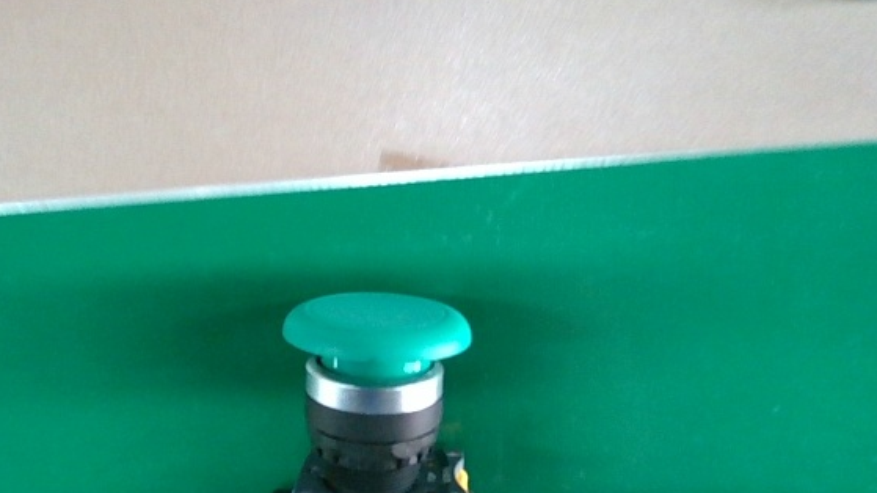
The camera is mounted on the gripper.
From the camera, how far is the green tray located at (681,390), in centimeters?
About 14.7 cm
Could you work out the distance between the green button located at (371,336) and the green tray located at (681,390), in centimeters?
About 7.8 cm
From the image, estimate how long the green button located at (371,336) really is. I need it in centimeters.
About 3.9 cm
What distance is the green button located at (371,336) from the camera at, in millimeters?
About 127 mm
